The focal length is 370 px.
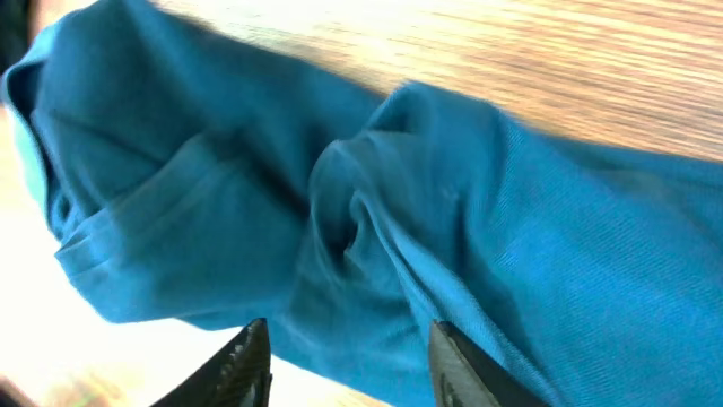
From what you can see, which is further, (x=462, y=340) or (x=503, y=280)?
(x=503, y=280)

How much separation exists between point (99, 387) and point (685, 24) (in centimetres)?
49.0

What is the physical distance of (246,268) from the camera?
0.20 meters

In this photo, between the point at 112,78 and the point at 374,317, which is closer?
the point at 374,317

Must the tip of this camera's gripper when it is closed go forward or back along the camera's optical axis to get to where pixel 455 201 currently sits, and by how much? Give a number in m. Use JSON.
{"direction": "forward", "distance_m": 0.068}

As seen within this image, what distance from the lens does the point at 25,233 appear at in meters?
0.36

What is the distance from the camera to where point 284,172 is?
7.55 inches

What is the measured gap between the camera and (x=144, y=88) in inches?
8.07

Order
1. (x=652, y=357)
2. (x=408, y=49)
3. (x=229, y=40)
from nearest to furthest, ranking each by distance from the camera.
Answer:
(x=652, y=357)
(x=408, y=49)
(x=229, y=40)

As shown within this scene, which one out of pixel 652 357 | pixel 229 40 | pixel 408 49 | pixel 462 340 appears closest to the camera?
pixel 462 340

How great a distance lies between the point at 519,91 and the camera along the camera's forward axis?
0.17 m

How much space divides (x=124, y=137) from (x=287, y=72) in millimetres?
100

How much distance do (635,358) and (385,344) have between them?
102 millimetres

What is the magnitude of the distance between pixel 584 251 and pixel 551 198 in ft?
0.08

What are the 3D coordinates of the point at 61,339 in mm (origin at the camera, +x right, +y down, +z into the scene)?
(-294, 136, 360)

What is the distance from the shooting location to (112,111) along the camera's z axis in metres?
0.20

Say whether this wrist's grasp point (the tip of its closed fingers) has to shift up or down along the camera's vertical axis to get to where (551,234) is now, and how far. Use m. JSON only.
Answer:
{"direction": "up", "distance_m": 0.022}

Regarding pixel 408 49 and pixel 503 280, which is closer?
pixel 503 280

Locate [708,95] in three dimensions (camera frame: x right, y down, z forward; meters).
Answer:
(0.136, -0.041, 0.141)

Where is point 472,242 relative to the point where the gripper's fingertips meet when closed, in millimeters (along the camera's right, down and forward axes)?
(51, -17, 68)

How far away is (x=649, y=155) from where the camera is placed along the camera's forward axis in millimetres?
148

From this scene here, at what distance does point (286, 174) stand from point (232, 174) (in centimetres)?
2.7

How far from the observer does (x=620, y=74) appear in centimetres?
15.1

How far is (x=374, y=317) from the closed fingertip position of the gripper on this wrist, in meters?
0.09

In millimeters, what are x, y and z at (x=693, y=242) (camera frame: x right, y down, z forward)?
(122, 15, 132)

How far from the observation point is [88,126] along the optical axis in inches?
8.05

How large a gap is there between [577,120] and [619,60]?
0.03 meters
